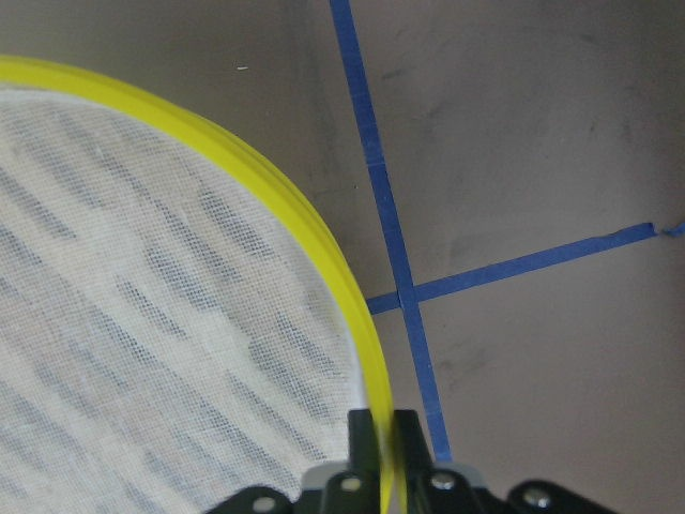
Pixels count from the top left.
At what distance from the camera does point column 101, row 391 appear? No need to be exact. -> 220 mm
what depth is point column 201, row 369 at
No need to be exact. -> 218 mm
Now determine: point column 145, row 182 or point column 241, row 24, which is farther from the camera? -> point column 241, row 24
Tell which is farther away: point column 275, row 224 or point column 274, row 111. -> point column 274, row 111
